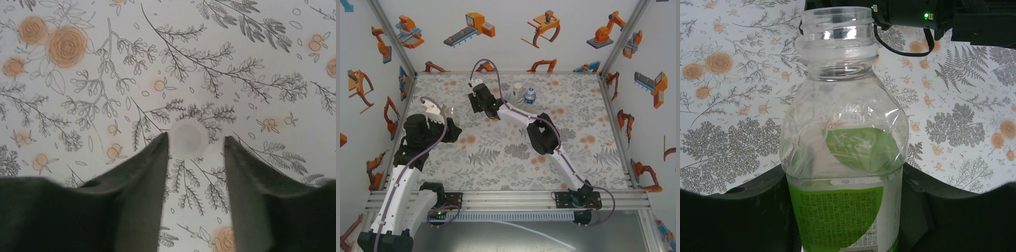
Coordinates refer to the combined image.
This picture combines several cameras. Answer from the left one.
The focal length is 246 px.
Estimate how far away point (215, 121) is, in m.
0.20
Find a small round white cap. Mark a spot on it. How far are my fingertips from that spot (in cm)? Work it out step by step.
Where the fingertips would meet: pixel (196, 141), depth ≈ 14.9 cm
Small round white cap: pixel (187, 138), depth ≈ 20.0 cm
Forward = object depth − fingertip depth = 20.0 − 14.9 = 5.1 cm
Right of the fingertips ≈ -0.8 cm
Down from the fingertips ≈ 0.4 cm
Total distance = √(forward² + right² + down²) = √(5.1² + (-0.8)² + 0.4²) = 5.2 cm
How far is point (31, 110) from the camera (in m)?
0.22
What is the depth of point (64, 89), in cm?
21.9
